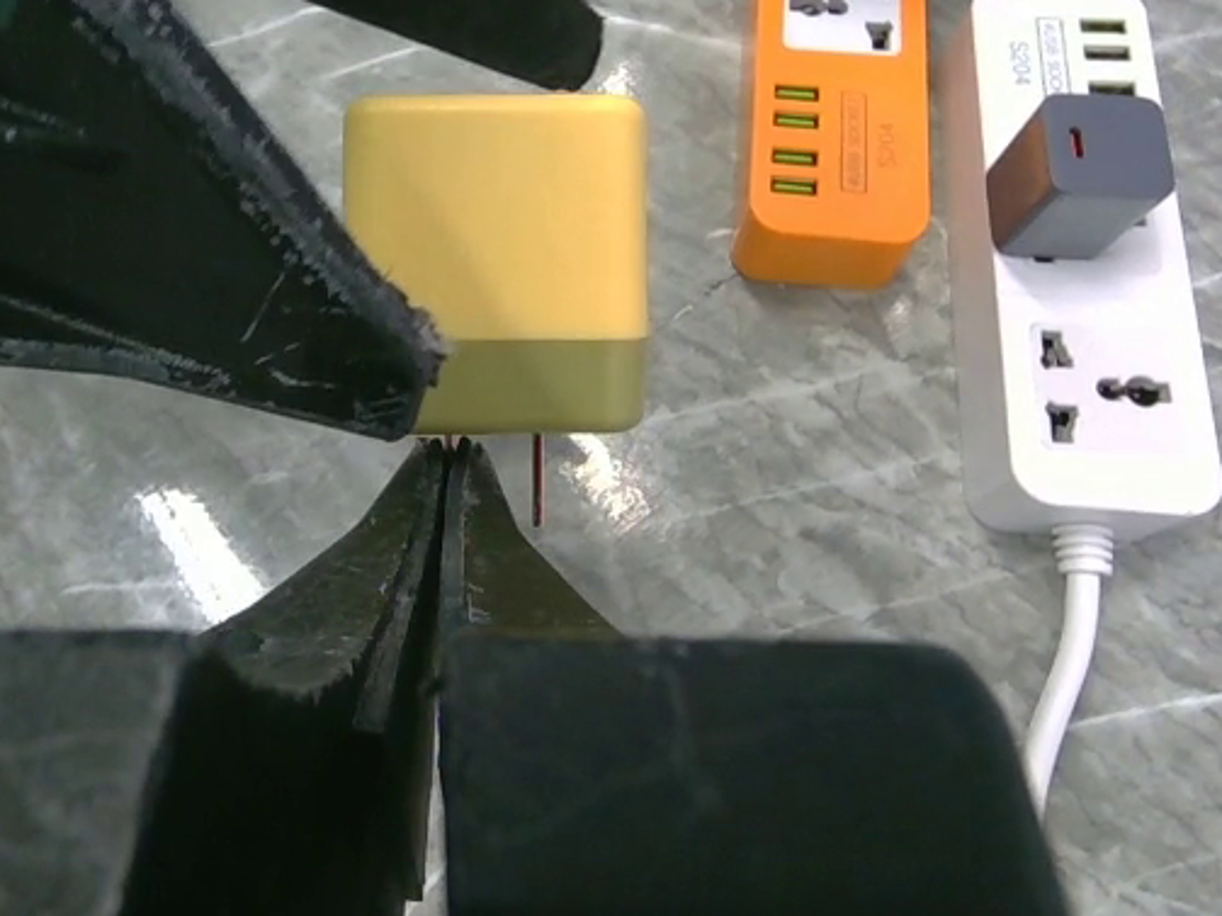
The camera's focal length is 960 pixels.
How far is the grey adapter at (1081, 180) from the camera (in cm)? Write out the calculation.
True size ≈ 4.2 cm
Edge pixels: (1081, 93), (1081, 258)
Size in the image = 258 − 93 = 165 px
Depth = focal length × true size ÷ size in the image = 960 × 4.2 ÷ 165 = 24.4 cm
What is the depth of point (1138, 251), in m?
0.249
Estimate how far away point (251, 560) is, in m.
0.274
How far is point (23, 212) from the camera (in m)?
0.083
